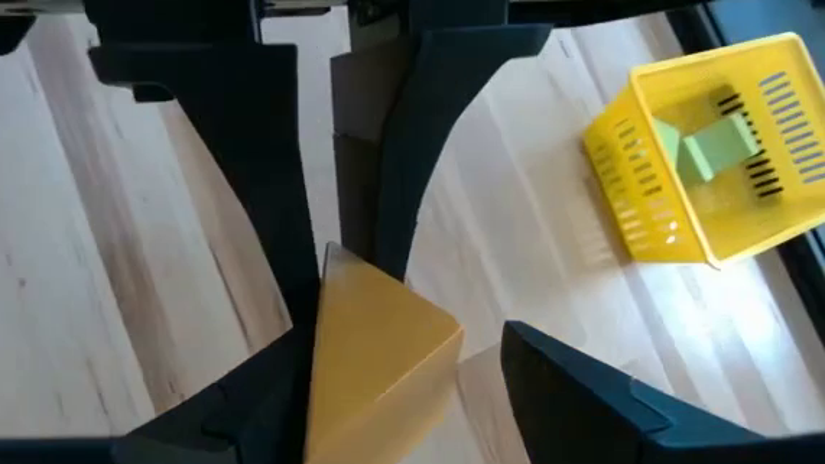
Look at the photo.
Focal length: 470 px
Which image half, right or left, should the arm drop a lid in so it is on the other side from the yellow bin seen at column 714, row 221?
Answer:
left
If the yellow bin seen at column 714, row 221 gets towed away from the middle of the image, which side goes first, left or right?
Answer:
right
